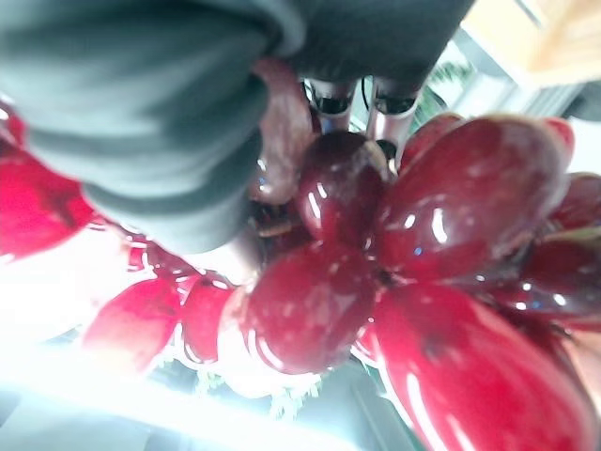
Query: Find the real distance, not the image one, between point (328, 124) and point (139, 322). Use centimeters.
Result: 11.2 cm
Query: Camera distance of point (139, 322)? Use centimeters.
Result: The depth is 11.0 cm.
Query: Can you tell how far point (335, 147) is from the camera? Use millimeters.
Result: Somewhere near 81 mm.
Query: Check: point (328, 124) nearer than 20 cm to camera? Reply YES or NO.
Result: YES
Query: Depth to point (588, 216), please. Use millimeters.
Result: Point (588, 216) sits about 80 mm away.
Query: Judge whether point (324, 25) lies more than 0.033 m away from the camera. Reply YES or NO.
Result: YES
